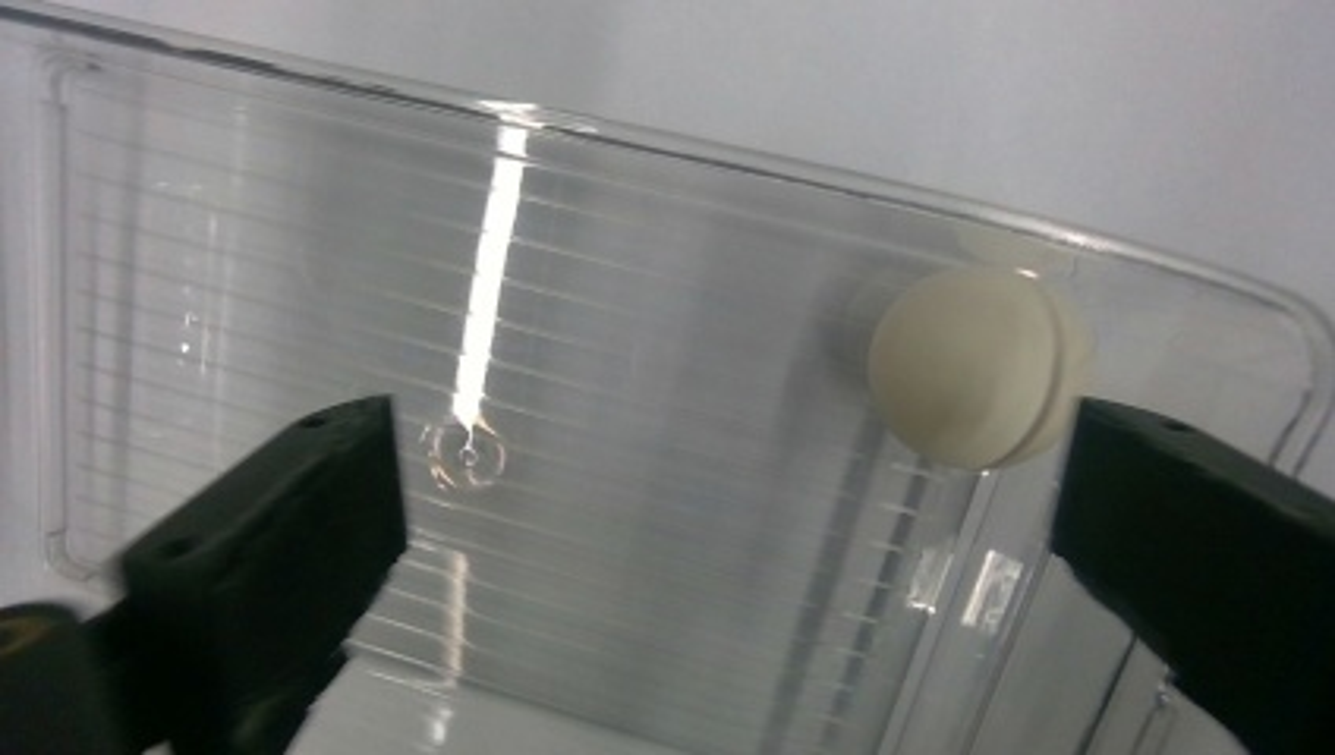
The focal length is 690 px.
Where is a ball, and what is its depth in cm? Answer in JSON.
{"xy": [968, 366], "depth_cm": 12.2}
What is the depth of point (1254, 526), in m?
0.07
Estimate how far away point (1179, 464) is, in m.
0.07
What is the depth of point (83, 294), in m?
0.19
